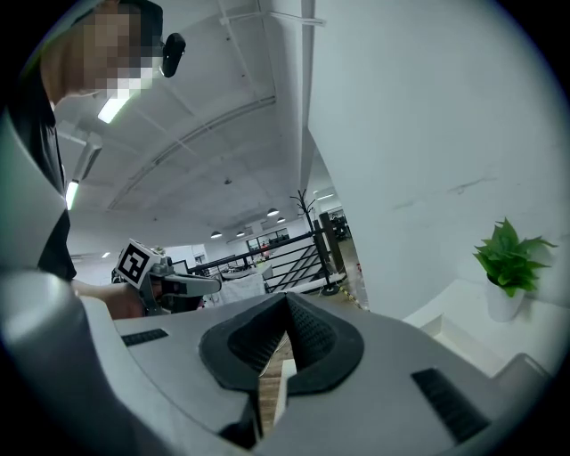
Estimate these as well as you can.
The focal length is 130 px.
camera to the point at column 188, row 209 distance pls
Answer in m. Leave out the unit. 4.459
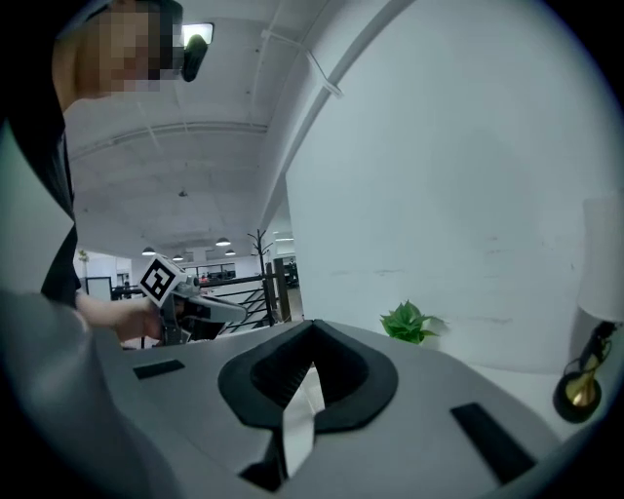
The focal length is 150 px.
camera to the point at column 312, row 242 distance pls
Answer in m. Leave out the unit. 1.090
